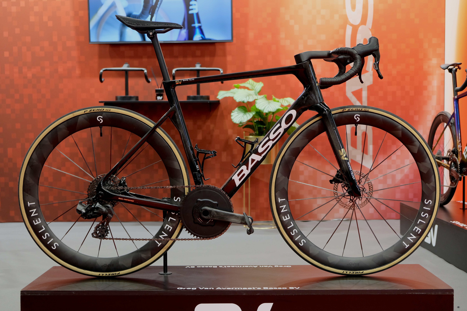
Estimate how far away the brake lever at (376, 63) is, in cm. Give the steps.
Opposite edges: (376, 50), (381, 79)
Real size ≈ 10.8 cm
Apparent size = √((381 - 376)² + (79 - 50)²) = 29 px
Focal length ≈ 700 px
Distance = focal length × real size / apparent size = 700 × 10.8 / 29 = 260.7 cm
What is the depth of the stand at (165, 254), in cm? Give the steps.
Opposite edges: (165, 212), (165, 275)
Real size ≈ 25.4 cm
Apparent size = 275 - 212 = 63 px
Distance = focal length × real size / apparent size = 700 × 25.4 / 63 = 282.2 cm
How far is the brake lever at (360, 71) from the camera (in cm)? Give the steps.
Opposite edges: (362, 57), (360, 82)
Real size ≈ 10.5 cm
Apparent size = √((362 - 360)² + (82 - 57)²) = 25 px
Distance = focal length × real size / apparent size = 700 × 10.5 / 25 = 294.0 cm
